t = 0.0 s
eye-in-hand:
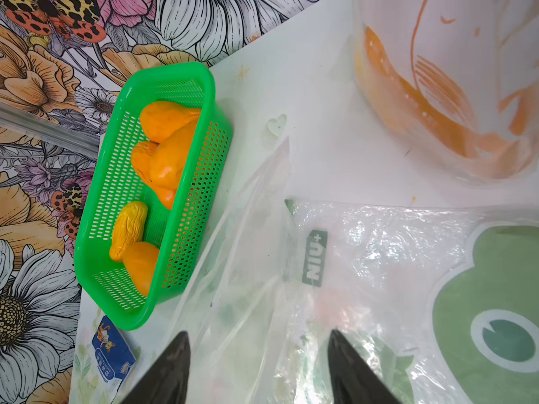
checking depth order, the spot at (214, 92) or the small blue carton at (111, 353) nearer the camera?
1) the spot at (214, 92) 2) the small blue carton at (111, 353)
1

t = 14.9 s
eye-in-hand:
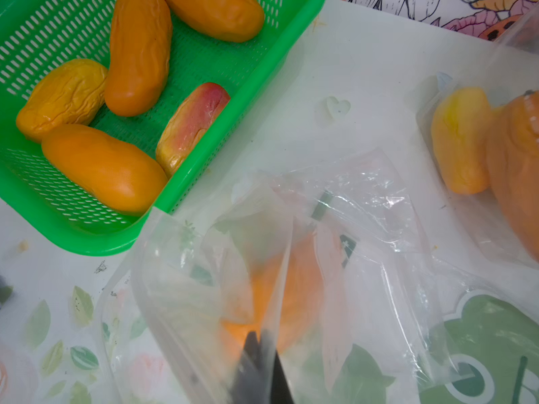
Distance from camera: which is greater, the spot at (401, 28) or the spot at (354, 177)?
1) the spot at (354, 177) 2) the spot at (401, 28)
2

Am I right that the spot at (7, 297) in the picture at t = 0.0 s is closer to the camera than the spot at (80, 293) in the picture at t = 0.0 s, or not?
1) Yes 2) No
1

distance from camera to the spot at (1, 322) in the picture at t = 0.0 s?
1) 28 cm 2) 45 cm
2

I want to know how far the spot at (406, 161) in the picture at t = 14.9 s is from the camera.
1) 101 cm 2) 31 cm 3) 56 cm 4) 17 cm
2

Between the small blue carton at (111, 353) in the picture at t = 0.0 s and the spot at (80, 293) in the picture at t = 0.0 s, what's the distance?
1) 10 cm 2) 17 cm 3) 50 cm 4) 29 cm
4

